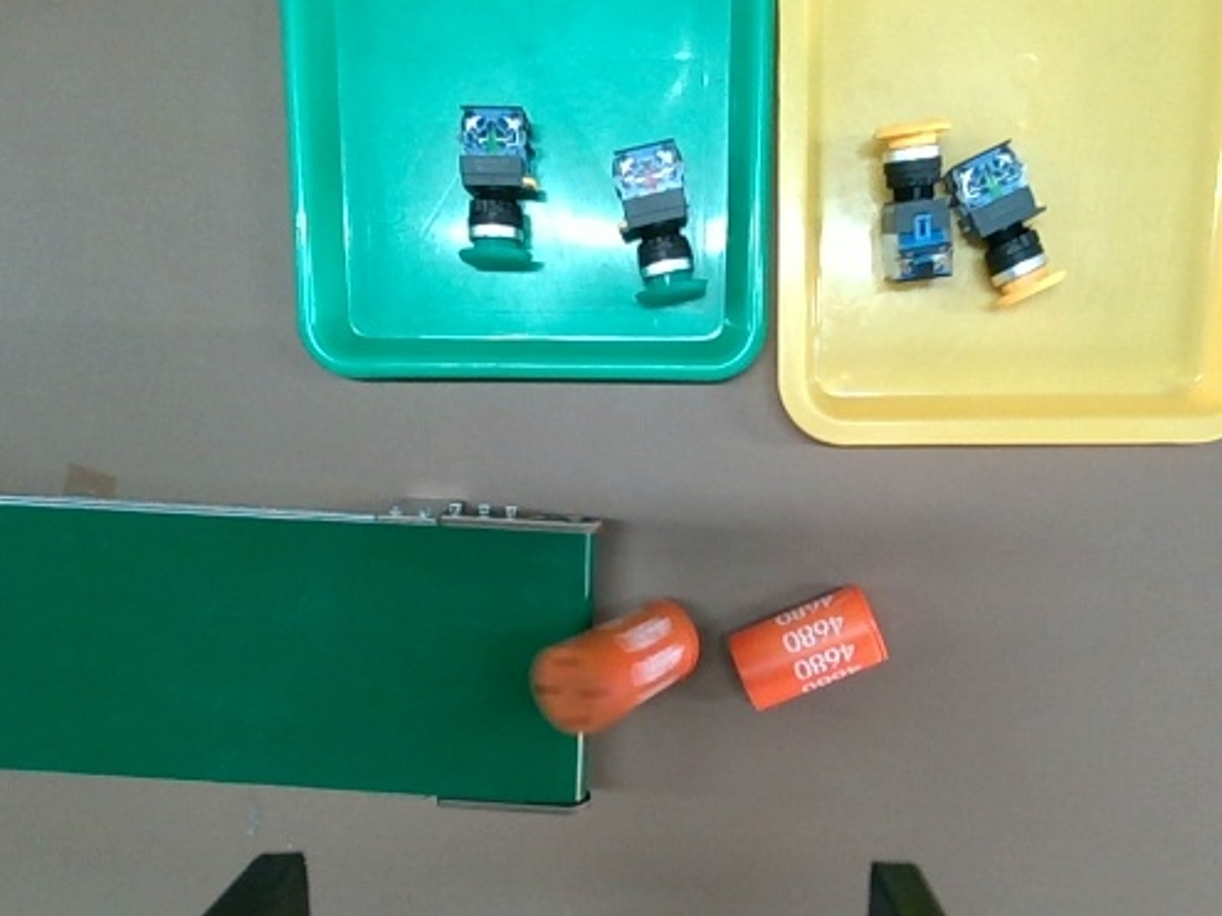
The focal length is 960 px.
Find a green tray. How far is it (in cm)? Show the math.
Location: (623, 40)
Endpoints: (292, 160), (768, 160)
Size in the image = 768 - 292 = 476 px
Physical size ≈ 25.1 cm
Depth = focal length * physical size / size in the image = 960 * 25.1 / 476 = 50.6 cm
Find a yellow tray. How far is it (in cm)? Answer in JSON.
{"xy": [1139, 70], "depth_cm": 50.1}
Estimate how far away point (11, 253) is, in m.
0.536
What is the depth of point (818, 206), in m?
0.517
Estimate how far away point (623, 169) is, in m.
0.493
